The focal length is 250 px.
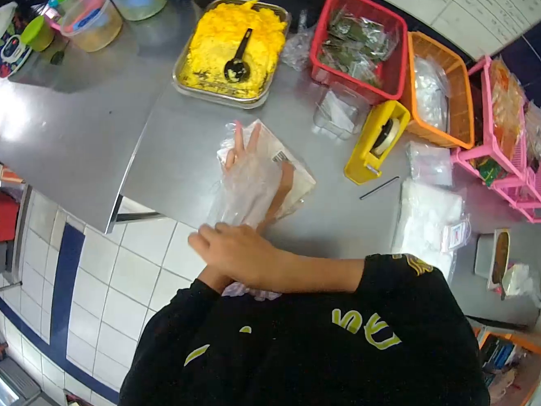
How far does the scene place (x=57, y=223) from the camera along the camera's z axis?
48.68 inches

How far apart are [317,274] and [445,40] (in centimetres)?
70.7

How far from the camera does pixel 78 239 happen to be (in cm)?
125.3

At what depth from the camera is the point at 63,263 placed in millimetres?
1253

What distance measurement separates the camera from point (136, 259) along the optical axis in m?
1.341

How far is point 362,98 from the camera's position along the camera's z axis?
520 mm

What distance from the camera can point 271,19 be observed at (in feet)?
1.604

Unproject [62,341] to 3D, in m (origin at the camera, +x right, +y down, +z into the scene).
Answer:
(-1.643, 1.174, 1.286)

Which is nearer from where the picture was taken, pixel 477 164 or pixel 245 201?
pixel 245 201

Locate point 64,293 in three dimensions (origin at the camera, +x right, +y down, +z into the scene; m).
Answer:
(-1.466, 0.686, 1.277)

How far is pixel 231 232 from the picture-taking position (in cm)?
29.7

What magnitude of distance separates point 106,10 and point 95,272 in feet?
4.881

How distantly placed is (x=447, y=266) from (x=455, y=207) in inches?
6.30

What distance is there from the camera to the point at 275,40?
0.463 m

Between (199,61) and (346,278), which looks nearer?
(346,278)

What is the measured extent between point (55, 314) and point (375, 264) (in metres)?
2.185

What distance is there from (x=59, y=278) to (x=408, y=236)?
201.2 centimetres

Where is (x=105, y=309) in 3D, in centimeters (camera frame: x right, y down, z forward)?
(-107.8, 73.8, 131.1)

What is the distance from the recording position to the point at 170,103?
553 millimetres

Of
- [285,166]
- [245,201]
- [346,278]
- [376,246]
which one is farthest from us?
[376,246]

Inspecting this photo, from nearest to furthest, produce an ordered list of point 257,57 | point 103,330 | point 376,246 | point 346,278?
point 346,278 < point 257,57 < point 376,246 < point 103,330

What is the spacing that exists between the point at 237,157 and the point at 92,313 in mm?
1711
